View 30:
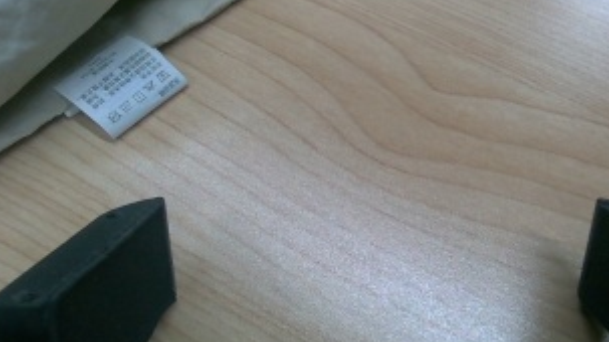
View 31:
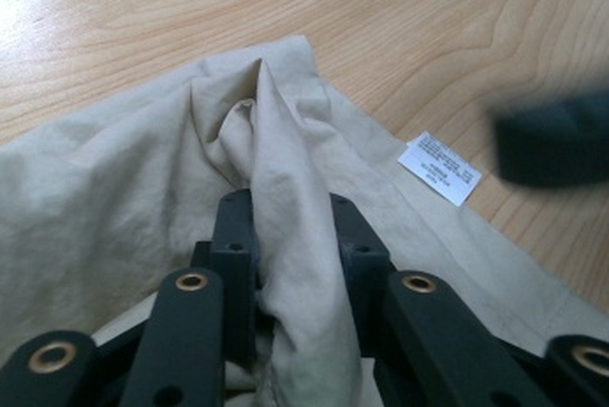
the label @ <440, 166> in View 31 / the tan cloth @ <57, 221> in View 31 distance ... 13.0 cm
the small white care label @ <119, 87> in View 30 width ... 2.6 cm
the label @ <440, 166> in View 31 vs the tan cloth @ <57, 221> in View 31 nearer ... The tan cloth
